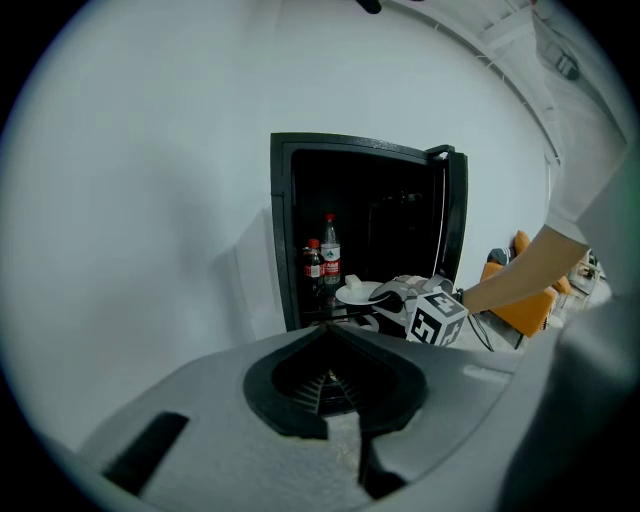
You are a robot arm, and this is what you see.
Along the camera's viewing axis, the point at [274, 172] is 23.1 centimeters out.
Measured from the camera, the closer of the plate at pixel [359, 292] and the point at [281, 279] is the point at [281, 279].
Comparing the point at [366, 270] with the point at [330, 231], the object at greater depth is the point at [366, 270].
